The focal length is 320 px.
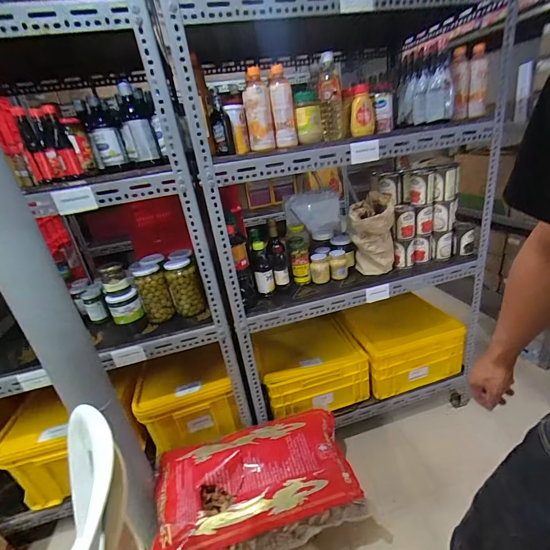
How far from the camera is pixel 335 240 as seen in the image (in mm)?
1199

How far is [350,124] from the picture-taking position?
92.4 cm

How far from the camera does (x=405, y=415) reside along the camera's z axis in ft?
4.731

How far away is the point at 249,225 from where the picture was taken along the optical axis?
8.176 ft

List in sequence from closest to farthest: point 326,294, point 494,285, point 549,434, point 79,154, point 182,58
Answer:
point 549,434
point 182,58
point 79,154
point 326,294
point 494,285

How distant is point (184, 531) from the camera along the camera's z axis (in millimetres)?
881

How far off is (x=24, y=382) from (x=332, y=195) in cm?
121.5

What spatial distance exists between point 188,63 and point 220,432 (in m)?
1.210

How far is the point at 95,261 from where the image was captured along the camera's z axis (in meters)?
2.419

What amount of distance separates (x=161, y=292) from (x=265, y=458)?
2.027ft

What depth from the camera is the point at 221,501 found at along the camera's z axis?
0.939 meters

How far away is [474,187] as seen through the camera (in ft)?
5.490

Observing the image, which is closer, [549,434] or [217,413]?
[549,434]

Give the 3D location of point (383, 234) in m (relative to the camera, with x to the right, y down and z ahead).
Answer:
(0.365, -0.134, 1.053)

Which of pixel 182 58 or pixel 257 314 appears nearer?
pixel 182 58

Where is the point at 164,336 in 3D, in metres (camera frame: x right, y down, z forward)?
(-0.336, 0.190, 0.997)

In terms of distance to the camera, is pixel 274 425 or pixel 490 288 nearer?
pixel 274 425

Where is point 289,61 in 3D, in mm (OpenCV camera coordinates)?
(66, -907, 1386)

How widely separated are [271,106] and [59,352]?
853 mm

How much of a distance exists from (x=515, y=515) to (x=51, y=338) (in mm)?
1026

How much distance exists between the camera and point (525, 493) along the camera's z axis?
0.413 m

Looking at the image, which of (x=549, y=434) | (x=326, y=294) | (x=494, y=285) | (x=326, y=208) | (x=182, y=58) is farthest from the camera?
(x=494, y=285)

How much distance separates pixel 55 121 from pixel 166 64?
577mm
